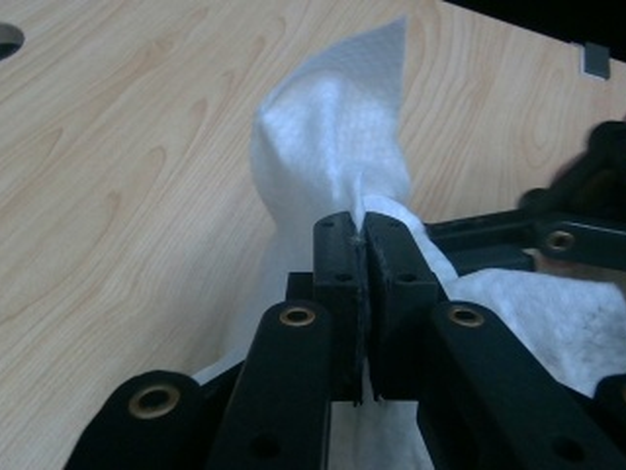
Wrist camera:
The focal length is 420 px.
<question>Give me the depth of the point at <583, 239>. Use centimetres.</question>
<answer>13.7 centimetres</answer>
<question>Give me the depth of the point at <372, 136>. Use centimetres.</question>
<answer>14.5 centimetres</answer>
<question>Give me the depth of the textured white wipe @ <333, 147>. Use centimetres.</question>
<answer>13.1 centimetres</answer>
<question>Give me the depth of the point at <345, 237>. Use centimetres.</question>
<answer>9.7 centimetres</answer>
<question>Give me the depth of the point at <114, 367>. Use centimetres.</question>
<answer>19.5 centimetres</answer>
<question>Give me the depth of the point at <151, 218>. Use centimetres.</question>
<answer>23.7 centimetres</answer>
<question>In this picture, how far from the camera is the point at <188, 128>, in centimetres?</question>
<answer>27.5 centimetres</answer>
